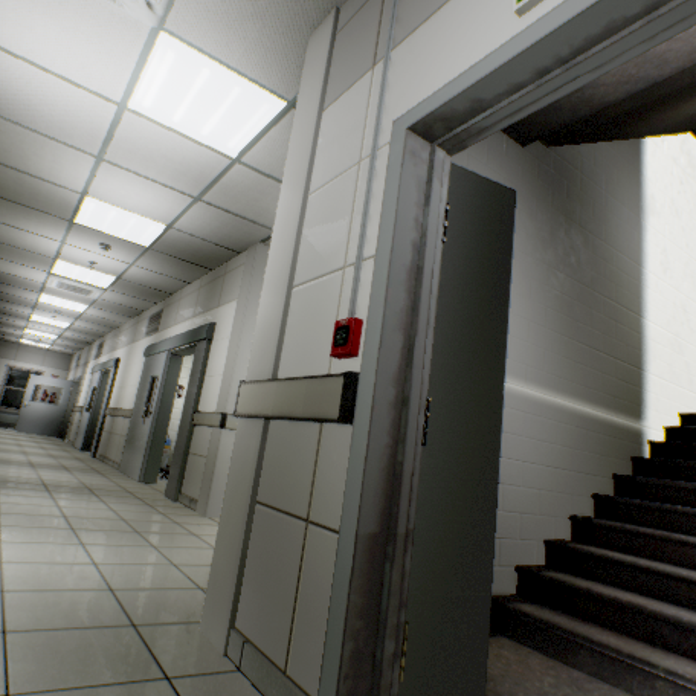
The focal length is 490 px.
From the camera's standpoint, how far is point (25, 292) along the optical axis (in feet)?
33.5

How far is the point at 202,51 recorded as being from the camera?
3131 mm

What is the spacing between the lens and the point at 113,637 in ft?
6.50

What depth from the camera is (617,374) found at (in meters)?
4.33

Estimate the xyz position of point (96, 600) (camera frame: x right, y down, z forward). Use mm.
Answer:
(-1232, 1233, 2344)

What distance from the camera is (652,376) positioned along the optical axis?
471 centimetres

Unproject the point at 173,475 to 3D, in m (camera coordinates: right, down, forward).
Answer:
(-2.30, 1.66, 6.31)

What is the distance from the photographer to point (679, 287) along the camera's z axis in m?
5.30

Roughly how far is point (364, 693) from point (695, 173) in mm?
6681

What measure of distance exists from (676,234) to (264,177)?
14.3 feet

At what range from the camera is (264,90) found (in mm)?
3431

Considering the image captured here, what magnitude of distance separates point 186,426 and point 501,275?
5.26 meters

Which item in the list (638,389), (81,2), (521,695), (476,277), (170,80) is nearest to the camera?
(476,277)

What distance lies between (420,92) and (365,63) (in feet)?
1.97

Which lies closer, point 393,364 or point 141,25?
point 393,364

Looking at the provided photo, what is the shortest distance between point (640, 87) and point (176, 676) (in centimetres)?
398

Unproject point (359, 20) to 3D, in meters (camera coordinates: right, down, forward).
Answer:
(0.05, -1.69, 2.48)

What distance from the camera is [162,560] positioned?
3.26m

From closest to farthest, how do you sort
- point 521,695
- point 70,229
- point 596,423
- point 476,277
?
point 476,277 → point 521,695 → point 596,423 → point 70,229

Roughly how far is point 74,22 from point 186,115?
0.95m

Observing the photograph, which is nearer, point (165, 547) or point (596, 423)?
point (165, 547)

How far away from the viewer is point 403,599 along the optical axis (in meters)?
1.64

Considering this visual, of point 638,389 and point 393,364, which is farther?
point 638,389
